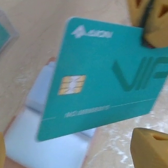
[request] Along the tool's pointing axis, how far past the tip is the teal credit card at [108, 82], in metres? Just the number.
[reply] 0.010
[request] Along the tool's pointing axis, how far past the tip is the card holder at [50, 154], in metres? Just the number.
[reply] 0.097
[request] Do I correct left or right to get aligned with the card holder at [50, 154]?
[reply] left
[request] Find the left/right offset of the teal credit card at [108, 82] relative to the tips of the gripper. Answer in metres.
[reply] 0.019 to the right
